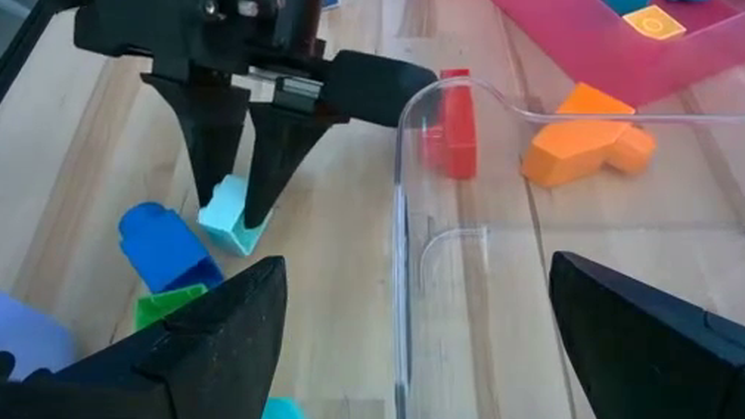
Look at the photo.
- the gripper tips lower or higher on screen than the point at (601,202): Lower
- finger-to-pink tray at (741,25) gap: 0.30 meters
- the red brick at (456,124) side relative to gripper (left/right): Right
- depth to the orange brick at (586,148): 0.28 meters
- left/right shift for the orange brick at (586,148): 0.11 meters right
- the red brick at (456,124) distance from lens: 0.29 meters
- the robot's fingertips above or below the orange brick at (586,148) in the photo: Below
